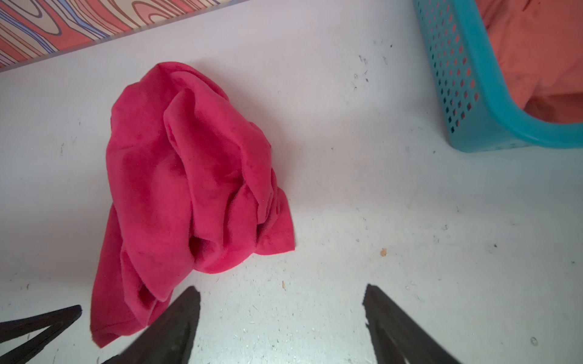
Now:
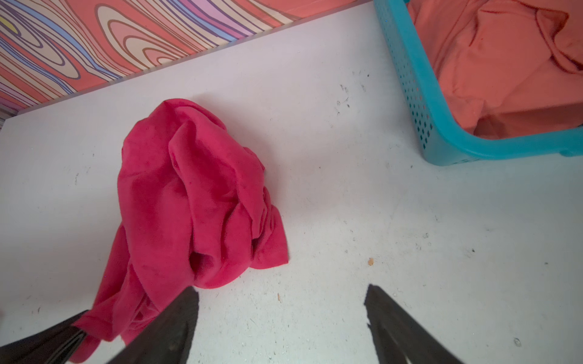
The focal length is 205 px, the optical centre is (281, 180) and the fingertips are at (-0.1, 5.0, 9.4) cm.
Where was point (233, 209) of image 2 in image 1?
[237, 191]
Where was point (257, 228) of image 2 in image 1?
[263, 213]
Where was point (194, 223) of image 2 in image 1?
[193, 205]
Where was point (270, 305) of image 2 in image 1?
[273, 292]
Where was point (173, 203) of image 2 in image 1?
[170, 183]
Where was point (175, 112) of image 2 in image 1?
[171, 78]
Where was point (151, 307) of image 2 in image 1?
[149, 296]
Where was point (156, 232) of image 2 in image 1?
[152, 215]
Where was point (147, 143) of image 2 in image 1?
[139, 113]
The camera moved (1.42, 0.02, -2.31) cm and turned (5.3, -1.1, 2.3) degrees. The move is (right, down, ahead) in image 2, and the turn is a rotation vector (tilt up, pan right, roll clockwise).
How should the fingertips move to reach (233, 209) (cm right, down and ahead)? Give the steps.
Same point in image 1: (237, 191)
Lens distortion: small
With the camera's turn undone = (237, 191) rotated by (-5.3, 1.1, -2.3) degrees = (242, 212)
Disparity in x = 242 - 233 = 9 px, too small to triangulate
Depth ~ 23.3 cm
Right of the camera ~ -5.5 cm
Down from the camera ~ 3.1 cm
Offset = (right, down, depth) - fingertips = (-5.5, 3.1, 23.3) - (-0.1, 5.0, 9.4) = (-5.4, -1.9, 13.9) cm
Between the fingers? no
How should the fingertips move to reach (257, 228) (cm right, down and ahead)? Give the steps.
Same point in image 1: (263, 213)
Lens distortion: small
With the camera's turn undone = (263, 213) rotated by (-5.3, 1.1, -2.3) degrees = (268, 233)
Disparity in x = 268 - 257 = 11 px
Pixels from centre = 268 - 281 = -13 px
Depth = (focal length * move right - pixels from centre * move ahead) / disparity = (205 * 1.42 - (-13) * (-2.31)) / 11 = (291.1 - 30.03) / 11 = 261.07 / 11 = 23.7 cm
Right of the camera ~ -2.8 cm
Down from the camera ~ 5.2 cm
Offset = (right, down, depth) - fingertips = (-2.8, 5.2, 23.7) - (-0.1, 5.0, 9.4) = (-2.7, 0.2, 14.3) cm
Between the fingers? no
